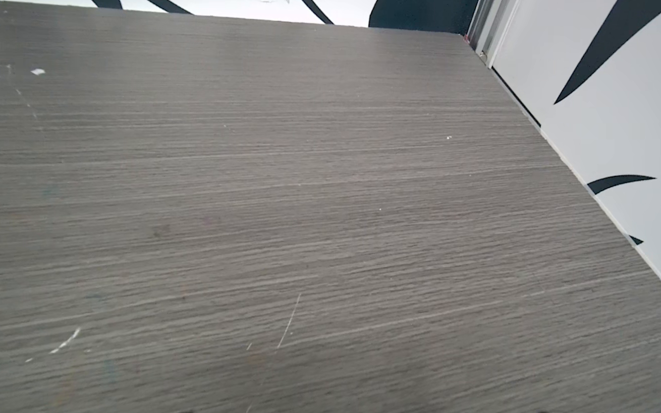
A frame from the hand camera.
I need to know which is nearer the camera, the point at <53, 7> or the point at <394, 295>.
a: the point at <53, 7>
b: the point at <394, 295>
b
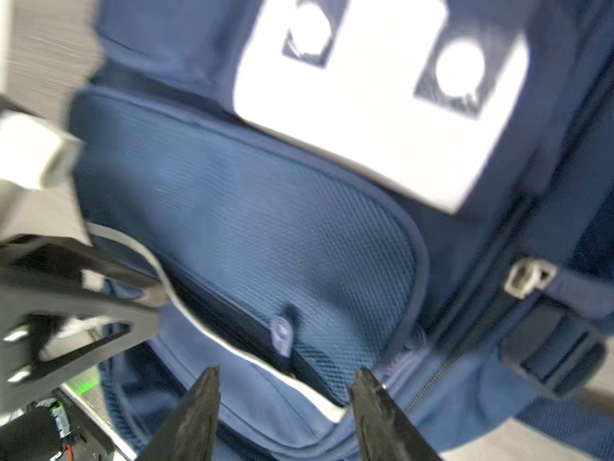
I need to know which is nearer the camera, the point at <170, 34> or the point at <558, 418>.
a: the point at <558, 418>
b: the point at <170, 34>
b
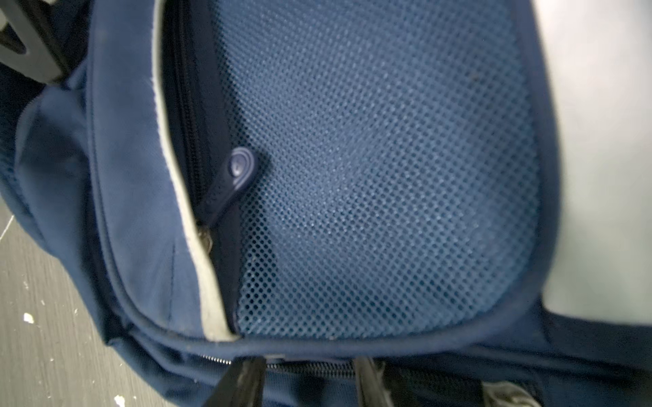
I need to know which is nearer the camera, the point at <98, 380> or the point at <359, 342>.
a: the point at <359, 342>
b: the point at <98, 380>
a
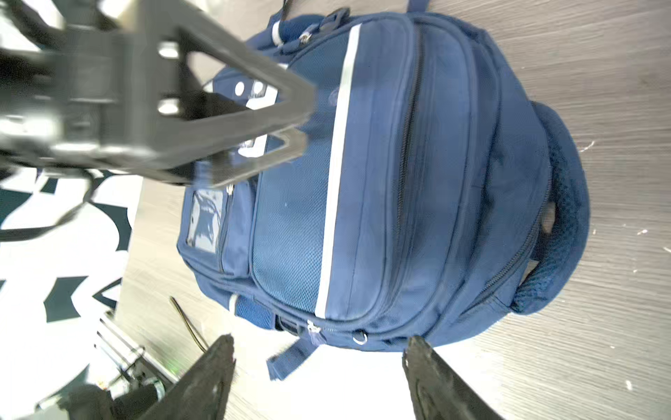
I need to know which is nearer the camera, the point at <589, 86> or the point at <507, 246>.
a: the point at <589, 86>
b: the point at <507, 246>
b
